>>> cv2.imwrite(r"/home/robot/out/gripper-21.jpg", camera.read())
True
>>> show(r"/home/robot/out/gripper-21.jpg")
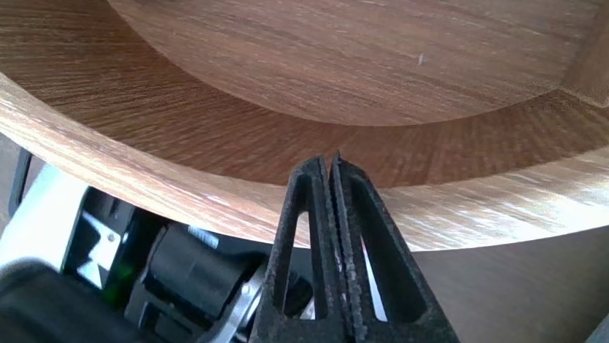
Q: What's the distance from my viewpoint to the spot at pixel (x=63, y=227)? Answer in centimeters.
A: 62.3 cm
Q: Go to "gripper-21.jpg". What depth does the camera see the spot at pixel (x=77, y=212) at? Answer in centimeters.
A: 61.4 cm
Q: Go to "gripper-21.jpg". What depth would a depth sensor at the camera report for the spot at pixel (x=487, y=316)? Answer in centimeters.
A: 72.0 cm
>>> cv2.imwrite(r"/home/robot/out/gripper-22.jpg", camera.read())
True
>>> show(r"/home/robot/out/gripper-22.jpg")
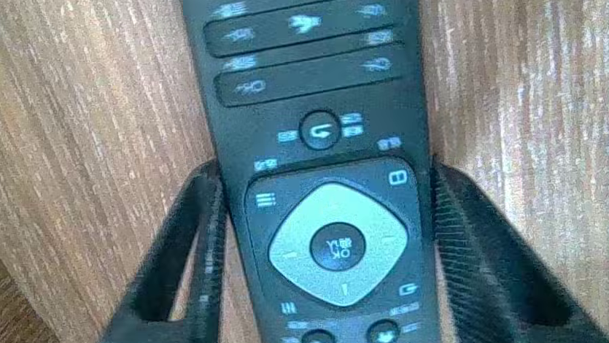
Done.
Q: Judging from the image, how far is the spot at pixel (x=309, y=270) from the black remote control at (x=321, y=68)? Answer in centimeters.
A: 4.4 cm
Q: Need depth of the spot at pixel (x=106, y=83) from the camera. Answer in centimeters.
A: 11.8 cm
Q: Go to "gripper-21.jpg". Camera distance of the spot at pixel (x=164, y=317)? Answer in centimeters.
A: 61.1 cm
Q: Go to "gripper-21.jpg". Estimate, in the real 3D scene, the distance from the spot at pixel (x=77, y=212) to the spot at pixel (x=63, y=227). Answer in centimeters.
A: 3.5 cm
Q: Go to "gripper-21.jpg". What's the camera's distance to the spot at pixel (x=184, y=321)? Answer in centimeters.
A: 60.7 cm
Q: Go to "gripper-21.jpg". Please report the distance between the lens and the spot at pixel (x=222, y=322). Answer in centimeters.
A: 56.0 cm
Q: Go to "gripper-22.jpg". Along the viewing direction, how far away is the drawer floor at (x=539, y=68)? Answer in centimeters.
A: 11.4 cm
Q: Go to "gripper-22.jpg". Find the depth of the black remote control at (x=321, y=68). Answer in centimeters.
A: 9.8 cm
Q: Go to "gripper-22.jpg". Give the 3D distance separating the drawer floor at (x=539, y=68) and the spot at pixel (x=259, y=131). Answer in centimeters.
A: 6.8 cm
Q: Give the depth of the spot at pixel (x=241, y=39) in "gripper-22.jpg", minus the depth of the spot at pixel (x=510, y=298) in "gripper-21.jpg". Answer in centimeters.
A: -61.0 cm
